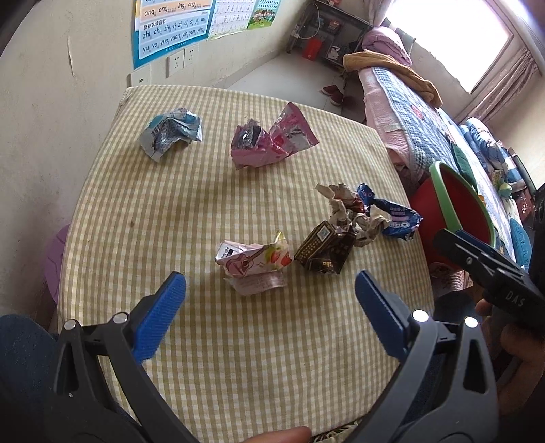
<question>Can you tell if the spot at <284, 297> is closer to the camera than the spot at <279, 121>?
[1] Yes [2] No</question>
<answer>1</answer>
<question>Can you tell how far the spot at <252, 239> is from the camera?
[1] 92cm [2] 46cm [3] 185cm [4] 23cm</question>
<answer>4</answer>
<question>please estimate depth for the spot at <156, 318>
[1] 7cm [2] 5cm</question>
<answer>1</answer>
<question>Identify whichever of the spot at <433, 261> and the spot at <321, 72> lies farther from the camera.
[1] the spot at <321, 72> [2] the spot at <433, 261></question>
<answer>1</answer>
